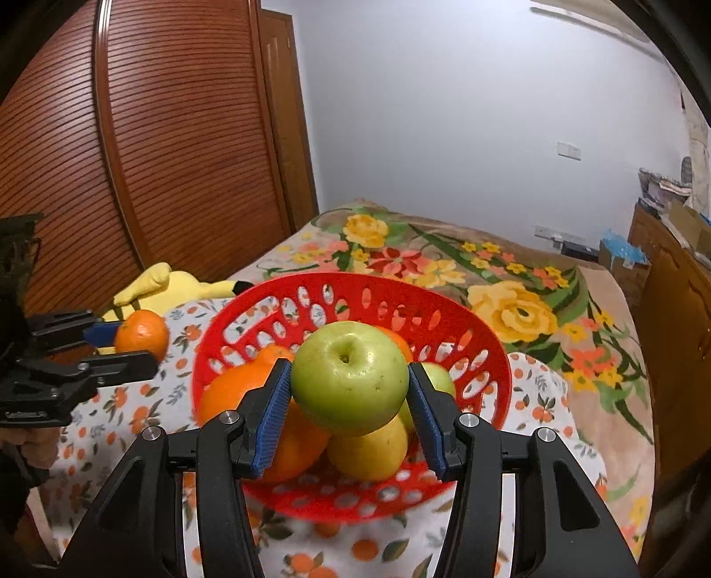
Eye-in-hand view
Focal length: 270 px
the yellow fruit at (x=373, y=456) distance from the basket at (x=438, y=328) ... 137 millimetres.
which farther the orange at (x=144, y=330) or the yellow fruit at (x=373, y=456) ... The yellow fruit.
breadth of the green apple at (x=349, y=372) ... 46 millimetres.
